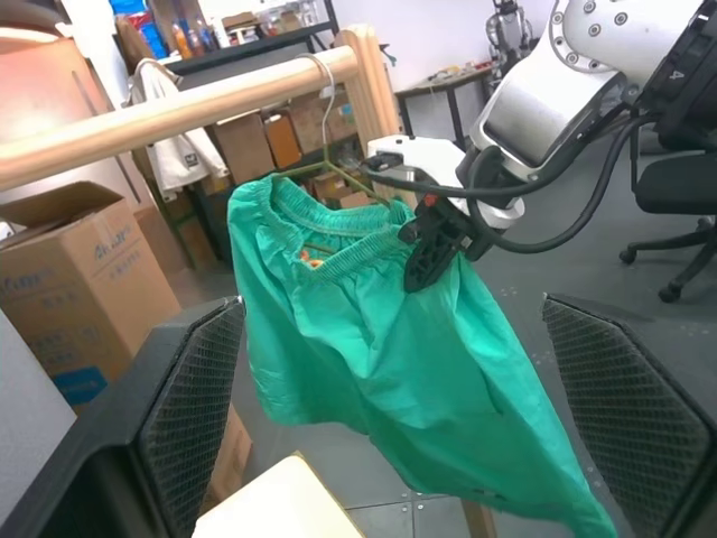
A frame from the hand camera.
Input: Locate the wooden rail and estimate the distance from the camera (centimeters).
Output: [168, 111], 49 cm
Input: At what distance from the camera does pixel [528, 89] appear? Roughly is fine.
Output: 26 cm
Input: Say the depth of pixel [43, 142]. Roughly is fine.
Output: 47 cm
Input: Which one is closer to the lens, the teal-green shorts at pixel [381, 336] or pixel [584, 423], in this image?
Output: pixel [584, 423]
